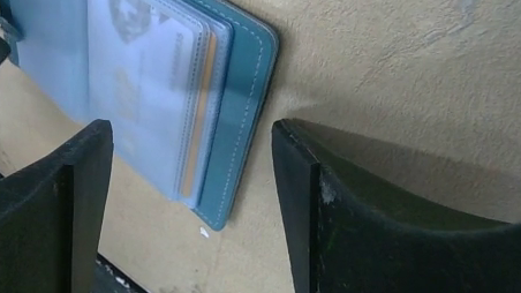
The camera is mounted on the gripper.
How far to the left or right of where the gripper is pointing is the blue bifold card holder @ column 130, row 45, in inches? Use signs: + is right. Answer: -0.9
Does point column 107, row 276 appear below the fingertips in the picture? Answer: yes
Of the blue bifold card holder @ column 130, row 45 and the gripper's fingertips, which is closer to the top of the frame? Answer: the blue bifold card holder @ column 130, row 45
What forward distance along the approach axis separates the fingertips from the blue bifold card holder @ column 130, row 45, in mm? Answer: 34
